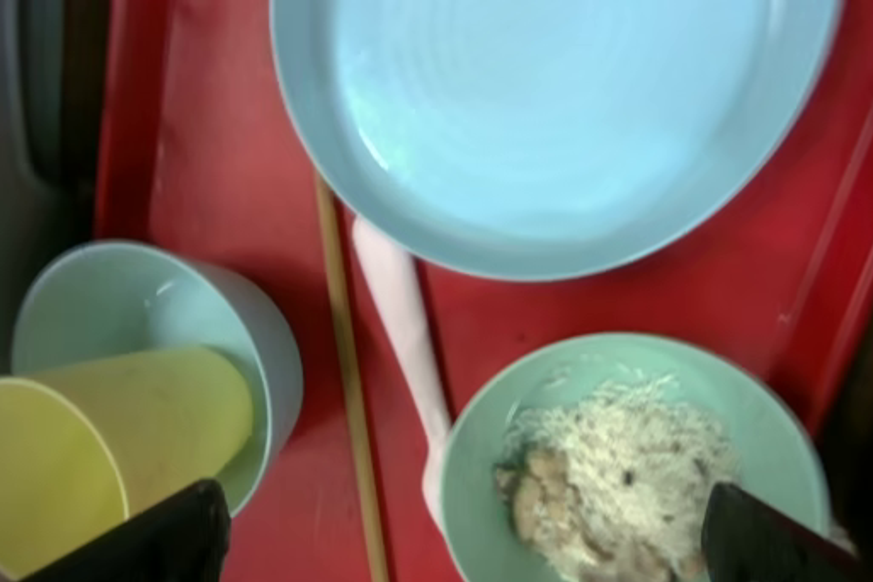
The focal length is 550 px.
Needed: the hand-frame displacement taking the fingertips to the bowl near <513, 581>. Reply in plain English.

To get to the bowl near <513, 581>: 0.7 in to the right, 4.4 in down and 3.0 in forward.

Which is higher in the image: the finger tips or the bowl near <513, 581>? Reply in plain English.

The finger tips are higher in the image.

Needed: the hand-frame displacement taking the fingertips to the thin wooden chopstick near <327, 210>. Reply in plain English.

To get to the thin wooden chopstick near <327, 210>: 2.2 in to the left, 0.5 in up and 5.8 in forward.

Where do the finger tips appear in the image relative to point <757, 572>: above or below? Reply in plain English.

In the image, the finger tips are above point <757, 572>.

